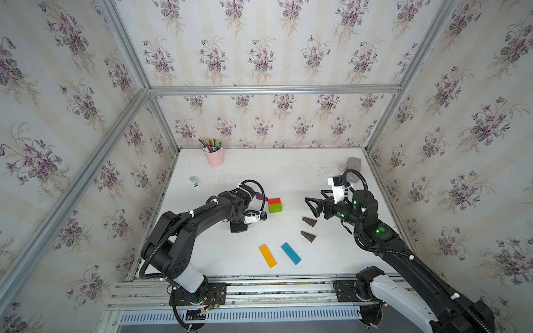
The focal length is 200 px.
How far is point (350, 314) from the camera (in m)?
0.711
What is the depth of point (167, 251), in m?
0.451
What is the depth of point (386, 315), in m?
0.710
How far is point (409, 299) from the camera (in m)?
0.534
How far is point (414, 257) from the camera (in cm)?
49.7
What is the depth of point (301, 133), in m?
1.201
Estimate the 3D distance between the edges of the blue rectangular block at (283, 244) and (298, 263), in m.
0.091
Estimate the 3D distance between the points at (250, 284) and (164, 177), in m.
0.738
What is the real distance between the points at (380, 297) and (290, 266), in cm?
31.9
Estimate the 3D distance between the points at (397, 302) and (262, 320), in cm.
42.8
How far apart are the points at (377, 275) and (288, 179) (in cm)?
57.6
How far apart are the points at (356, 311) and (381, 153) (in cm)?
82.8
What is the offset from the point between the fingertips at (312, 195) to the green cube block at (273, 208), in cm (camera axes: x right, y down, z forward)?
-14.2, 8.8, 19.1
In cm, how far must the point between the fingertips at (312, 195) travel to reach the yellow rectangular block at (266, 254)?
31.6
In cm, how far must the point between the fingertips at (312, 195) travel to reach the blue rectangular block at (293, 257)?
27.7
